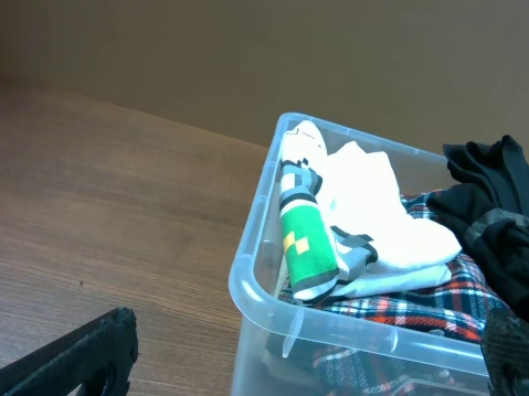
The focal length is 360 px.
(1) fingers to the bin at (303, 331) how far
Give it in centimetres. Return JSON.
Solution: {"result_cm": 6}
